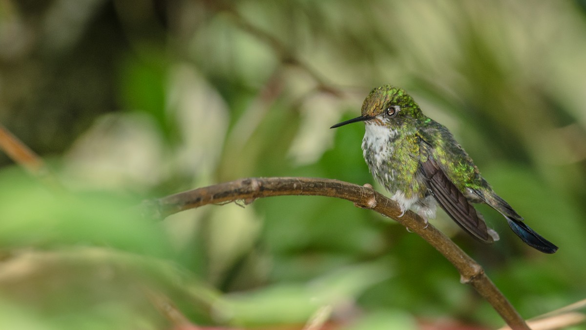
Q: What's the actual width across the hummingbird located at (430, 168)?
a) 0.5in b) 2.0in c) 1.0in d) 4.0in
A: c
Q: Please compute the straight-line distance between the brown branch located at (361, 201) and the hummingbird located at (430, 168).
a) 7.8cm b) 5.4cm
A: b
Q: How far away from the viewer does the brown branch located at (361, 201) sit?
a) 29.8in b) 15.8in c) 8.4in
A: c
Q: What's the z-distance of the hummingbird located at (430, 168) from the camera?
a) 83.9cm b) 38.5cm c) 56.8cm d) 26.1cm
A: d
